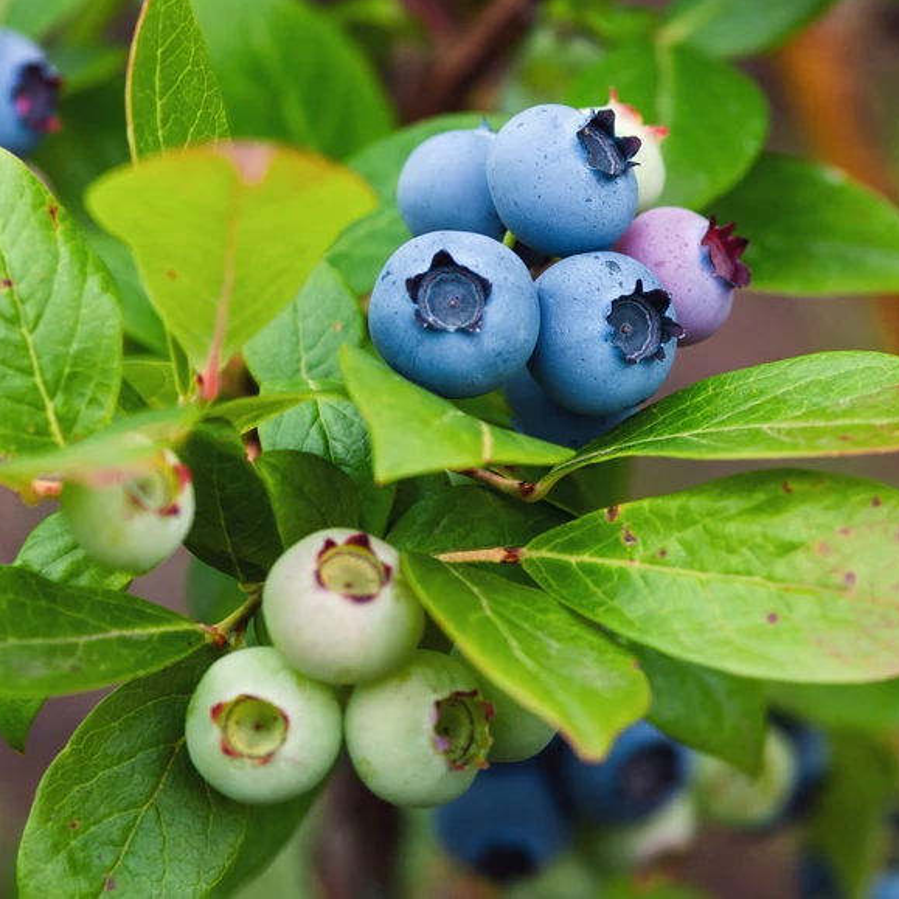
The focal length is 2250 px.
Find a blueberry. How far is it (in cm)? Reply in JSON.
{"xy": [454, 312], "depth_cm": 19.3}
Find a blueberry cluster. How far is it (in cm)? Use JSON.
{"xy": [572, 298], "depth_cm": 19.7}
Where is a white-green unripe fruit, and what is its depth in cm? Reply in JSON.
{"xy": [340, 607], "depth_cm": 18.6}
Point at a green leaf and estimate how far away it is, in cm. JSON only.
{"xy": [784, 579], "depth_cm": 18.9}
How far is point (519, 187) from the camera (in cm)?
19.9
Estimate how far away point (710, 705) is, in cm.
23.8
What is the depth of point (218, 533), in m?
0.20
